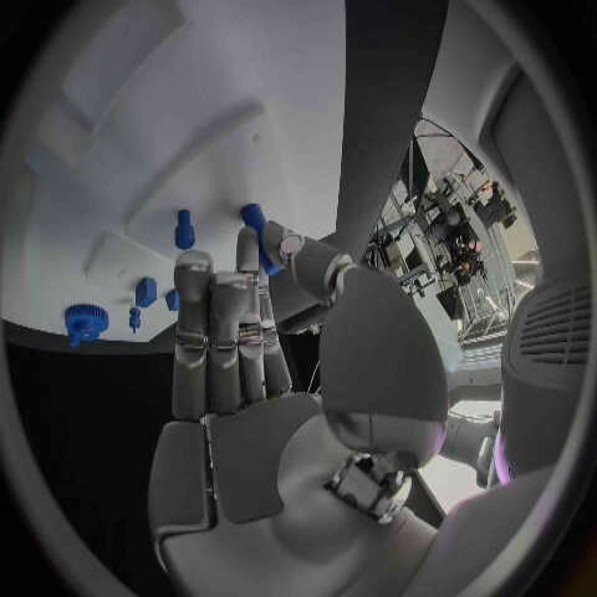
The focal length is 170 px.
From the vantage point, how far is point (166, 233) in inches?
3.97

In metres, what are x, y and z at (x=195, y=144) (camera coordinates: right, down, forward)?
(-0.054, -0.067, 0.067)

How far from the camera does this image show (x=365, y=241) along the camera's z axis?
30.3cm

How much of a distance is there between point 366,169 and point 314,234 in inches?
3.58

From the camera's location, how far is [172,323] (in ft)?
0.817

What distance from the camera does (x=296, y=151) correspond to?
0.325 ft

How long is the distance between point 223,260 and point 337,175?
5.30 inches

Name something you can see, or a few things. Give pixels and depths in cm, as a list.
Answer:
- blue peg (251, 214): 11.4 cm

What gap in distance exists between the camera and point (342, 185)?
0.495 feet

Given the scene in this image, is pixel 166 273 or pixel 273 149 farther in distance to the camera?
pixel 166 273

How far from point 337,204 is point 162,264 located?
186mm

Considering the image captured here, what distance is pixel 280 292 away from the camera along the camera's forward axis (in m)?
0.367

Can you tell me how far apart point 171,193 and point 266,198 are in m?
0.073

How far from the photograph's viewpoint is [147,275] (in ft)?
0.407

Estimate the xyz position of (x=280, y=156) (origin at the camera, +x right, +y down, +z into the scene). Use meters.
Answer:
(-0.010, -0.077, 0.098)

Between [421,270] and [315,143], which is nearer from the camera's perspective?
[315,143]

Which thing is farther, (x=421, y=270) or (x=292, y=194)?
(x=421, y=270)

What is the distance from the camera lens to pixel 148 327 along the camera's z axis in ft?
0.717
